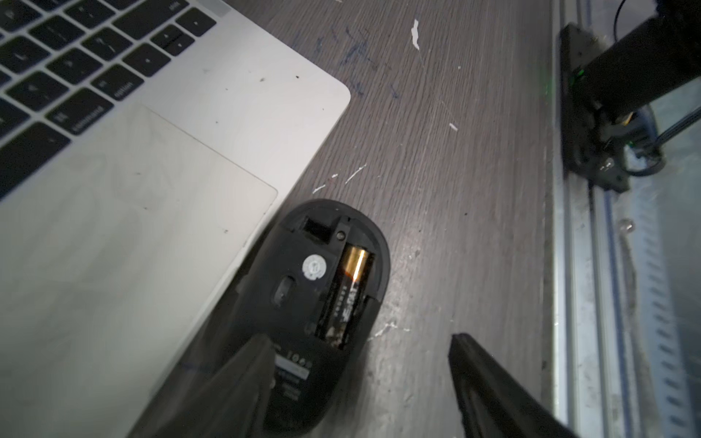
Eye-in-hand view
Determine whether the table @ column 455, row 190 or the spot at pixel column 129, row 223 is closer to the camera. spot at pixel column 129, row 223
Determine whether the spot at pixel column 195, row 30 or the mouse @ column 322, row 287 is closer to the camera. mouse @ column 322, row 287
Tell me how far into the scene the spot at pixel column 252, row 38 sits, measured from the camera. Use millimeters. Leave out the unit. 162
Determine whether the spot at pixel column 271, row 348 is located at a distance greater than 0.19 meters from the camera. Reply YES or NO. NO
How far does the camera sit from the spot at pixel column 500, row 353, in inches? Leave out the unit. 6.2
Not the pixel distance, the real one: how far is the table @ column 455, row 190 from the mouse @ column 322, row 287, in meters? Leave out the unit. 0.126
